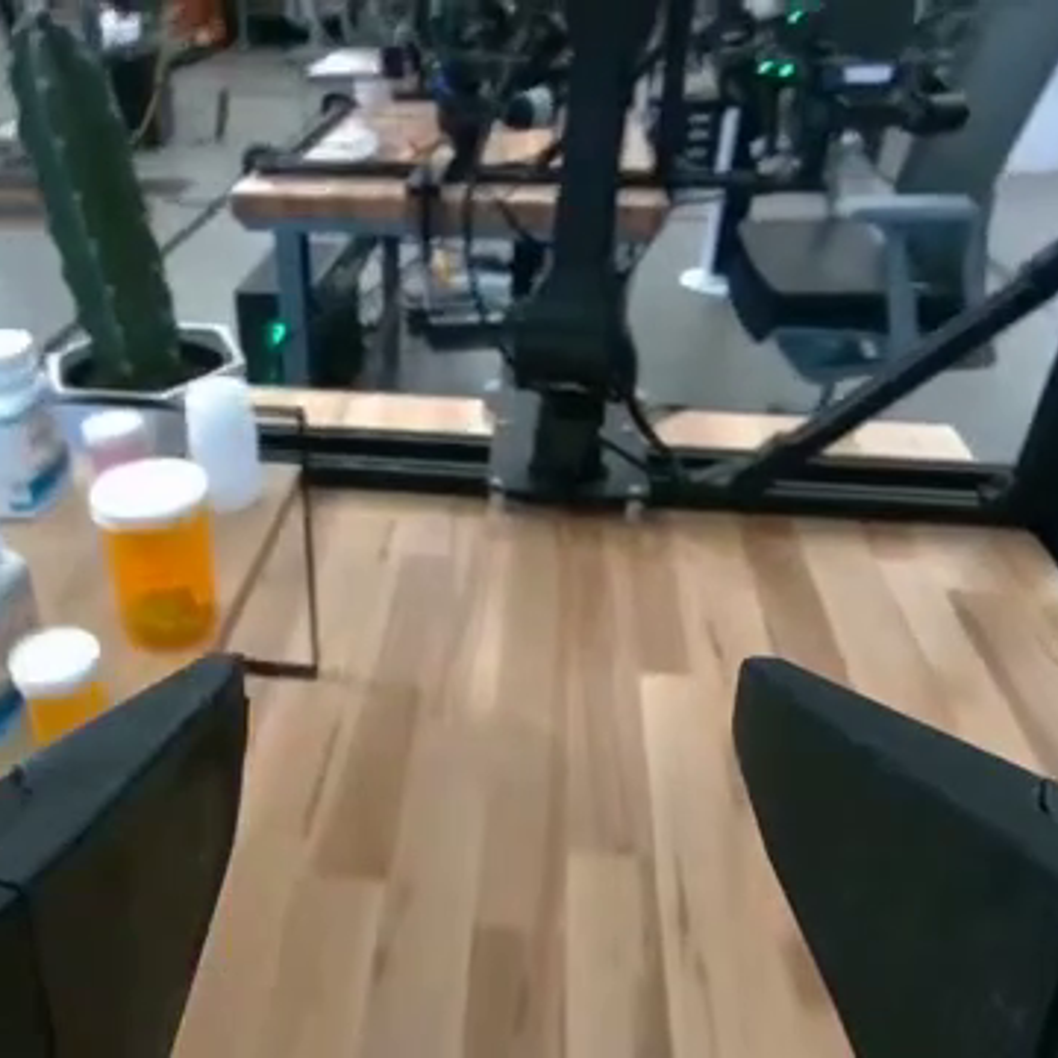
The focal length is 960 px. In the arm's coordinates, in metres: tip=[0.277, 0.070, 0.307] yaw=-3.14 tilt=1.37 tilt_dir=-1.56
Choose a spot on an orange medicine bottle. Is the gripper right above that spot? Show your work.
Orange medicine bottle: at (148, 498)
Spot straight below the gripper: below the picture
Error right in the picture ≈ -0.119 m
Error up in the picture ≈ 0.232 m
Picture right, in the arm's axes = (cos(yaw), sin(yaw)) = (cos(-3.14), sin(-3.14)) = (-1.000, -0.002)
Picture up, in the arm's axes = (-sin(yaw), cos(yaw)) = (0.002, -1.000)
Move = error right × picture right + error up × picture up = -0.119 × (-1.000, -0.002) + 0.232 × (0.002, -1.000) = (0.119, -0.232) m
Goal = tip + move = (0.277, 0.070) + (0.119, -0.232) = (0.396, -0.162) m
Distance to move = √(0.119² + (-0.232)²) = 0.261 m
Lined up (within 0.02 m)? 0.261 ≥ 0.02, so no
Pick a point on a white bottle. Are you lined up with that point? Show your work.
White bottle: at (13, 454)
Spot straight below the gripper: below the picture
Error right in the picture ≈ -0.213 m
Error up in the picture ≈ 0.327 m
Picture right, in the arm's axes = (cos(yaw), sin(yaw)) = (cos(-3.14), sin(-3.14)) = (-1.000, -0.002)
Picture up, in the arm's axes = (-sin(yaw), cos(yaw)) = (0.002, -1.000)
Move = error right × picture right + error up × picture up = -0.213 × (-1.000, -0.002) + 0.327 × (0.002, -1.000) = (0.214, -0.327) m
Goal = tip + move = (0.277, 0.070) + (0.214, -0.327) = (0.491, -0.257) m
Distance to move = √(0.214² + (-0.327)²) = 0.391 m
Lined up (within 0.02 m)? 0.391 ≥ 0.02, so no
